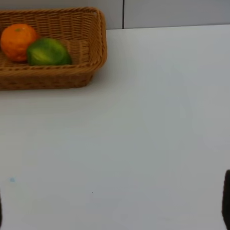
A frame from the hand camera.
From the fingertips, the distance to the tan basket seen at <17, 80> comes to 42.4 cm.
